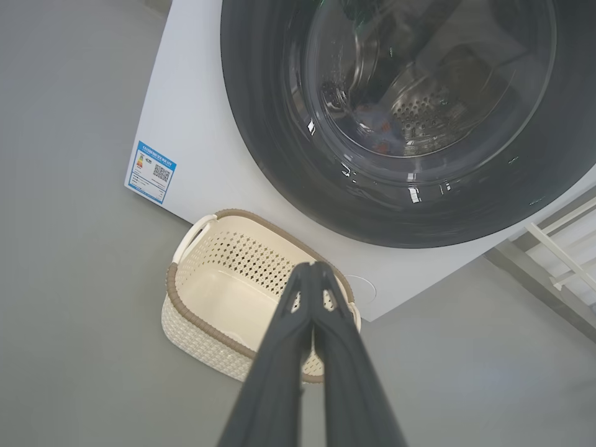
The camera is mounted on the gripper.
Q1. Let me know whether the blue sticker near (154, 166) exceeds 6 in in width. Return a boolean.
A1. False

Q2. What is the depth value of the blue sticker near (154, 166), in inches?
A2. 20.5 in

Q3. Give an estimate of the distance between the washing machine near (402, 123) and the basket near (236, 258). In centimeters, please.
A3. 38.0 cm

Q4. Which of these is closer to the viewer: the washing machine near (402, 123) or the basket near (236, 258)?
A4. The washing machine

